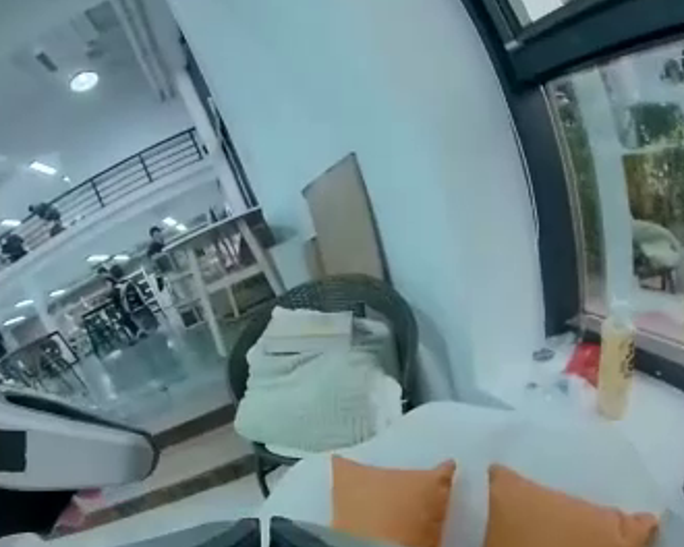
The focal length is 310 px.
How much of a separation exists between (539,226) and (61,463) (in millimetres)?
891

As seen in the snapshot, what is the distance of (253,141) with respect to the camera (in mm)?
2052

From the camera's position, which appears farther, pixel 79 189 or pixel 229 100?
pixel 79 189

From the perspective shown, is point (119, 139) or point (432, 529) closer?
point (432, 529)

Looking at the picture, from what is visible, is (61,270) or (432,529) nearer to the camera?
(432,529)

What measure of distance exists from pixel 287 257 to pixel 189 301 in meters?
1.874

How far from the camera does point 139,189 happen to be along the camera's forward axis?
5.770 m

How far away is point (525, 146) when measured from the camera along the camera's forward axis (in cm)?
69.4

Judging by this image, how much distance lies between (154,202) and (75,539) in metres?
6.410

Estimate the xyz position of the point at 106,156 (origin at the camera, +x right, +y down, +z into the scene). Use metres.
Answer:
(-4.543, -2.713, 5.347)

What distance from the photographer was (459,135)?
65.6 cm

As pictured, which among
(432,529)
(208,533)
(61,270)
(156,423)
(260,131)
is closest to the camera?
(208,533)

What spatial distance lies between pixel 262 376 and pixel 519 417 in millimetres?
595

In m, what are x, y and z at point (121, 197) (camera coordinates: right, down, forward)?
(-4.428, -1.851, 5.638)

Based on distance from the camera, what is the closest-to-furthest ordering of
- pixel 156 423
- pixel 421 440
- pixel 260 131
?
pixel 421 440 → pixel 156 423 → pixel 260 131

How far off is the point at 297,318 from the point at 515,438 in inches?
25.14

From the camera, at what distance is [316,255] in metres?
1.680

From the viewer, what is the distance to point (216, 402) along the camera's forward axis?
4.530ft

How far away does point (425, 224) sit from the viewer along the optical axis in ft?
2.438

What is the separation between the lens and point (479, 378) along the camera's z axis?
0.721 metres

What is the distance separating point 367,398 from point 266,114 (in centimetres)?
150.2

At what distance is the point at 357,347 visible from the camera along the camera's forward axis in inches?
30.18

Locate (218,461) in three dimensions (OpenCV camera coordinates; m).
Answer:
(-0.504, 0.780, 1.076)
